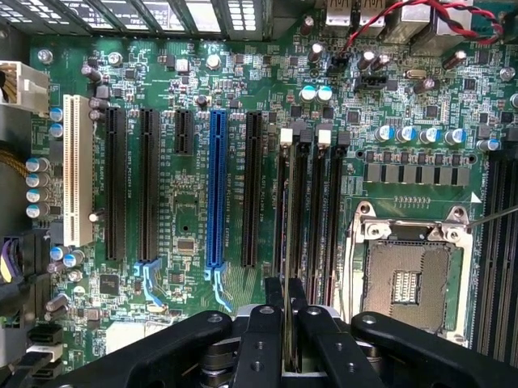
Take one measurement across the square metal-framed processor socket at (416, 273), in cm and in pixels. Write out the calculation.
True span ≈ 7.8 cm
Edges: (343, 269), (471, 276)
Span in pixels = √((471 - 343)² + (276 - 269)²) = 128 px
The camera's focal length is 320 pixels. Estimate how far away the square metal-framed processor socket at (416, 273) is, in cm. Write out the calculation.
Depth = focal length × true span / span in pixels = 320 × 7.8 / 128 = 19.5 cm
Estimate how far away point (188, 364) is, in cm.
9.4
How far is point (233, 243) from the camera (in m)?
0.194
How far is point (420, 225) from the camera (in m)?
0.188
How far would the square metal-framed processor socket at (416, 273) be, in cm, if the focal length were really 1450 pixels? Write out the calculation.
Depth = focal length × true span / span in pixels = 1450 × 7.8 / 128 = 88.4 cm
